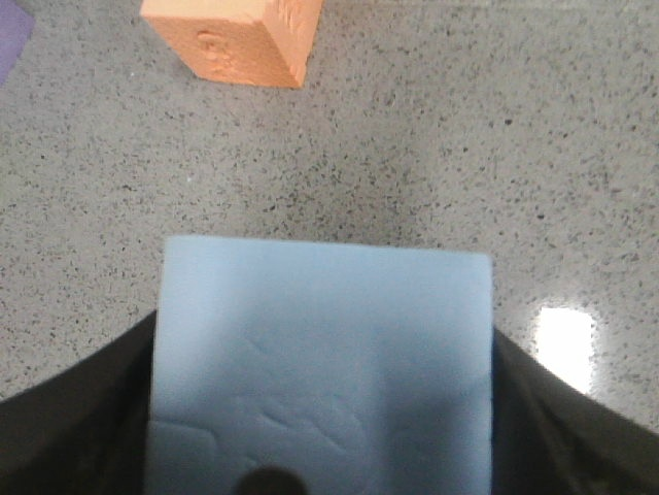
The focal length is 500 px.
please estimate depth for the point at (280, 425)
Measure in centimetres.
8.4cm, roughly.
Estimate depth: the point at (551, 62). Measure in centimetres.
That's 23.8cm.
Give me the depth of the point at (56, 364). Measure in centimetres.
Maybe 25.5cm.
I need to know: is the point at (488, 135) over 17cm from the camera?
Yep
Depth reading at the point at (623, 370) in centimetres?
The depth is 19.9cm.
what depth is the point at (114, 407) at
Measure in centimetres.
Looks like 7.6cm.
